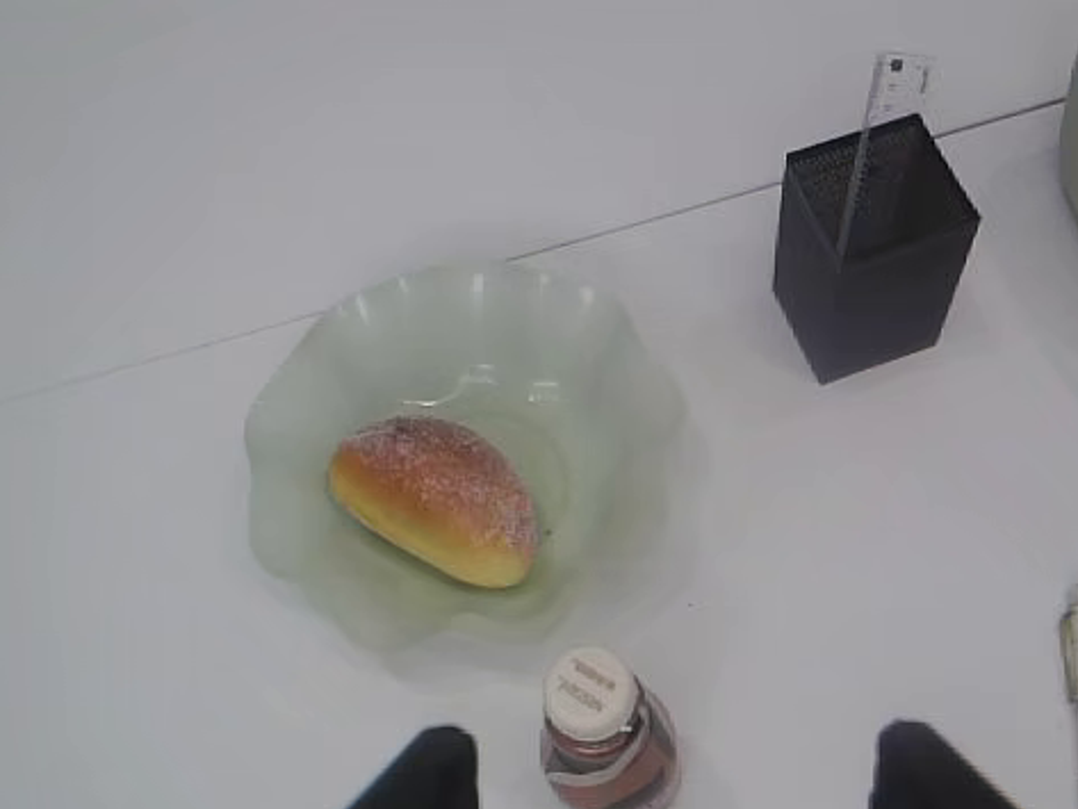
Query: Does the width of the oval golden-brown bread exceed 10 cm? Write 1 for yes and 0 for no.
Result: 0
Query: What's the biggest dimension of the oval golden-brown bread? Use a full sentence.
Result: In real life, the oval golden-brown bread is about 10.6 cm long.
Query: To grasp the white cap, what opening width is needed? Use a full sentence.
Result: The white cap measures 3.1 cm across.
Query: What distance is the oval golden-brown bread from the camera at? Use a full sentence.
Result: The estimated depth of the oval golden-brown bread from the camera is 53.3 cm.
